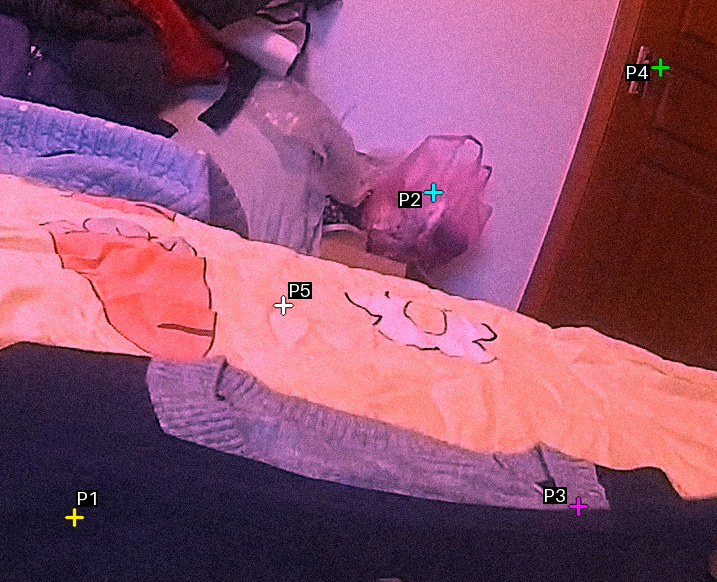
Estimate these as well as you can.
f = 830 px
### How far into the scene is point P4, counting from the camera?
2.17 m.

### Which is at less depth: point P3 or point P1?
Point P1.

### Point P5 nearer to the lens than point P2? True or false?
True.

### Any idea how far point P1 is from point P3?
0.22 m.

